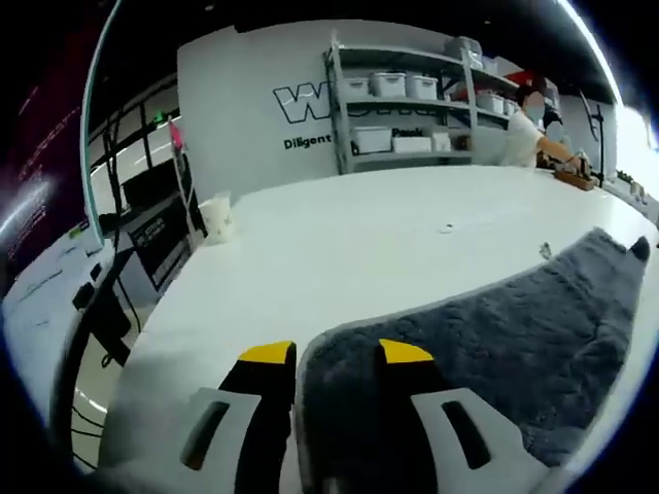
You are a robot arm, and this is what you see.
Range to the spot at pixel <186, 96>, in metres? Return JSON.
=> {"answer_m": 1.54}
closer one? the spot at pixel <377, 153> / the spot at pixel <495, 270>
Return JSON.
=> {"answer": "spot at pixel <495, 270>"}
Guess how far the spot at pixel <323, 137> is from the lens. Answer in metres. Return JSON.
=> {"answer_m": 2.26}
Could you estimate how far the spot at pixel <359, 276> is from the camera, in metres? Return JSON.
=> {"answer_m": 0.26}
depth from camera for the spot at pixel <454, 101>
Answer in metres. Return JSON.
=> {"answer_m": 2.14}
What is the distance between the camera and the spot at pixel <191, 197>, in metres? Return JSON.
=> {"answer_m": 1.96}
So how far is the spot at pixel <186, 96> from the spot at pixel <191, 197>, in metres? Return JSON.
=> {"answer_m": 1.19}
